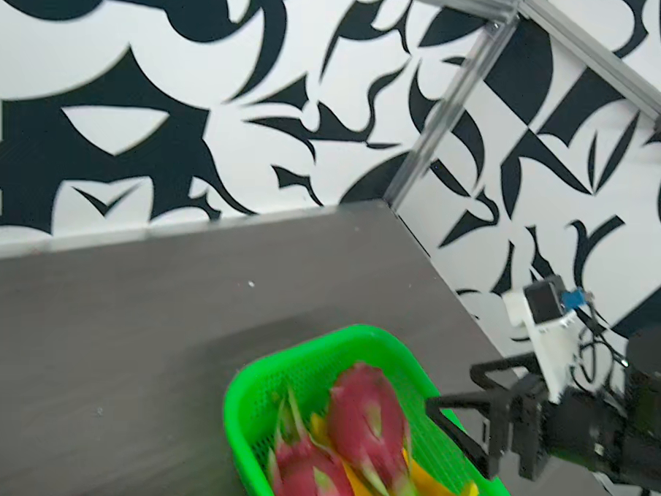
The distance between the lens and point <75, 483> is 19 in.
The distance between the lens and point <619, 1> is 28 in.
The distance between the lens and point <50, 492> is 19 in.
The distance between the lens and point <191, 37> is 23 in.
The distance between the lens and point <405, 182> is 41 in.
The distance between the lens and point <462, 334> is 34 in.
From the look of it, point <107, 126> is 24 in from the camera.
